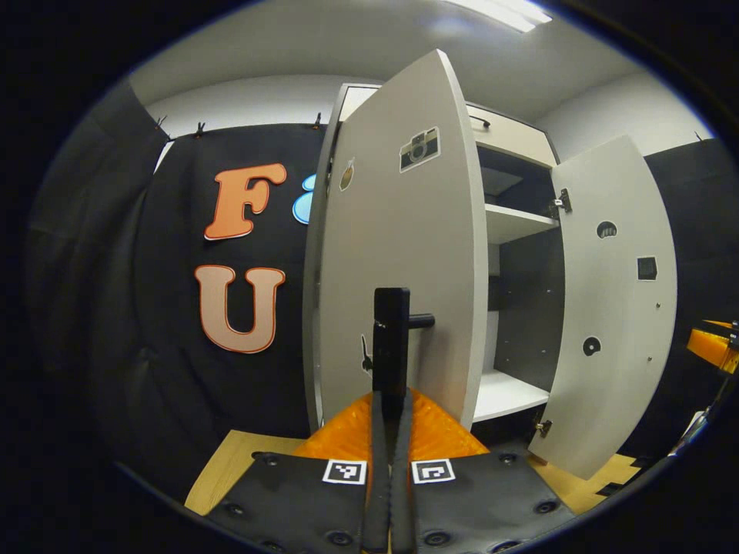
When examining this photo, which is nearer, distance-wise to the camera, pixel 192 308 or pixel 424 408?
pixel 424 408

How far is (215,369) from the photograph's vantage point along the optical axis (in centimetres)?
36.1

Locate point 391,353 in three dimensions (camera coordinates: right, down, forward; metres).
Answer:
(0.010, 0.042, 0.112)

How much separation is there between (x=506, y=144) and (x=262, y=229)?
0.381 meters

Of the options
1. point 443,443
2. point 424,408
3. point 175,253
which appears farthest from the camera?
point 175,253

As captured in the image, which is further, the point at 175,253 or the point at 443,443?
the point at 175,253

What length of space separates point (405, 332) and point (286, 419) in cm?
42.6

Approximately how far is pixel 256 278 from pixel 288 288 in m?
0.056

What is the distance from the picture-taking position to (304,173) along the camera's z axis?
40.1cm

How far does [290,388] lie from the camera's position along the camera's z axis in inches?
15.15

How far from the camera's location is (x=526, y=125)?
0.654ft

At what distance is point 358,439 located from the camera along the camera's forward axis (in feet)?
0.237

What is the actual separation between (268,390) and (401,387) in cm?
37.8

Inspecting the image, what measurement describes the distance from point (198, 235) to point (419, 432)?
0.458 metres

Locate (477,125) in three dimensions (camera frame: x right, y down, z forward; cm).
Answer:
(11.4, -18.9, 20.2)

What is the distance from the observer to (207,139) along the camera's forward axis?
0.372m

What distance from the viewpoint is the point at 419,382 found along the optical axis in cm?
11.8

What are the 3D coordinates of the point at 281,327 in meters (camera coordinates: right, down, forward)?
(-0.147, 0.094, 0.382)

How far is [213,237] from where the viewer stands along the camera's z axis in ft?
1.185

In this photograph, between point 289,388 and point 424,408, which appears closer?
point 424,408

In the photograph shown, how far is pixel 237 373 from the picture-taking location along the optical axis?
1.210ft

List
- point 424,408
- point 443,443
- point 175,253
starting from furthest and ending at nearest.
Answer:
1. point 175,253
2. point 424,408
3. point 443,443

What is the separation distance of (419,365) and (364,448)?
0.063 metres
